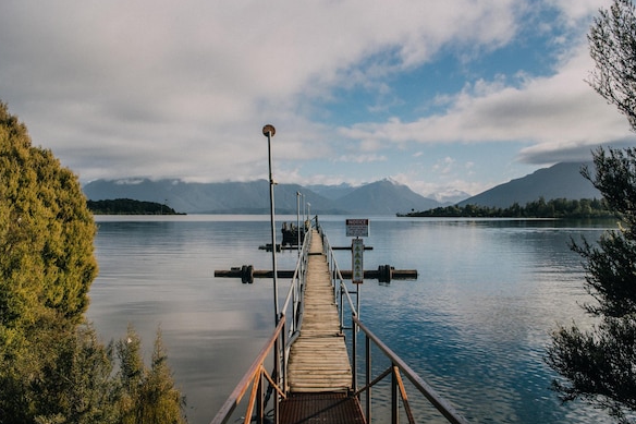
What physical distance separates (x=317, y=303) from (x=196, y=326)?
12129 millimetres

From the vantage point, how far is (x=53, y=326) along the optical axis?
1271 cm

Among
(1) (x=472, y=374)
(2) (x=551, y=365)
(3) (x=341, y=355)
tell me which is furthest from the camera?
(1) (x=472, y=374)

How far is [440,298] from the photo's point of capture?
3120 centimetres

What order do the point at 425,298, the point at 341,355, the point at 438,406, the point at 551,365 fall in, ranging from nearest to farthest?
the point at 438,406
the point at 341,355
the point at 551,365
the point at 425,298

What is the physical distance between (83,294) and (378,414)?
11.9 m

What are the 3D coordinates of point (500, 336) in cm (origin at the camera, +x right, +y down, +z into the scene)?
(975, 665, 2192)

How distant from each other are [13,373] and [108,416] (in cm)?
311

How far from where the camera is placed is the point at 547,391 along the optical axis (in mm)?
15306

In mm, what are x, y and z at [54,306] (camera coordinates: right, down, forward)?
(-9346, 3368, 14280)

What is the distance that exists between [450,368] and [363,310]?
36.7 feet

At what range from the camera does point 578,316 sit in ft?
87.7

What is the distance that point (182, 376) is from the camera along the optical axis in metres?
16.9

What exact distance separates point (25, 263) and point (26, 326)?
1.80 m

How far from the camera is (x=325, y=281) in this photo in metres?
20.0

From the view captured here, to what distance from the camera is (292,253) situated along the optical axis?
234 ft

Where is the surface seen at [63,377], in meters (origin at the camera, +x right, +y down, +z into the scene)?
(-5.80, 3.78, 9.19)

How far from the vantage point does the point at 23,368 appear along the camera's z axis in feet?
33.6

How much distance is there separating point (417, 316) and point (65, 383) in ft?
67.0

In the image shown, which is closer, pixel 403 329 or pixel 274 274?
pixel 274 274

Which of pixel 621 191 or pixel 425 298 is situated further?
pixel 425 298

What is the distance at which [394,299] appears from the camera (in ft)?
102
